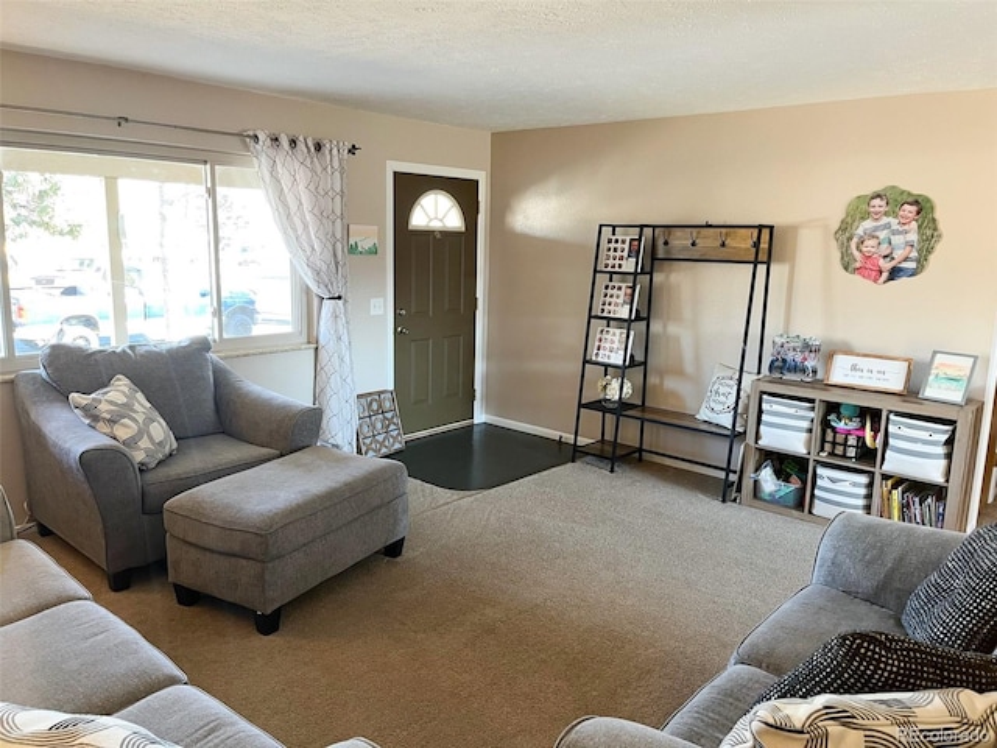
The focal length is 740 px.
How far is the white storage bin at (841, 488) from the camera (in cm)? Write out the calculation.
Endpoints: (812, 492), (871, 492)
True size: about 32.5 cm
Size in the image = 871 - 812 = 59 px
Depth = focal length * true size / size in the image = 740 * 32.5 / 59 = 407.6 cm
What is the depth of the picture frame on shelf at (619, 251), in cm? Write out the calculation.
Endpoints: (601, 254), (643, 254)
True size: about 27.7 cm
Size in the image = 643 - 601 = 42 px
Depth = focal length * true size / size in the image = 740 * 27.7 / 42 = 488.0 cm
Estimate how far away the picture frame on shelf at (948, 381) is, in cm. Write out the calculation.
Endpoints: (955, 352), (941, 402)
True size: about 26.2 cm
Size in the image = sqrt((955 - 941)^2 + (402 - 352)^2) = 52 px
Depth = focal length * true size / size in the image = 740 * 26.2 / 52 = 372.8 cm
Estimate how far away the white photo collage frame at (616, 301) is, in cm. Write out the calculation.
Endpoints: (598, 301), (639, 301)
True size: about 26.8 cm
Size in the image = 639 - 598 = 41 px
Depth = focal length * true size / size in the image = 740 * 26.8 / 41 = 483.7 cm
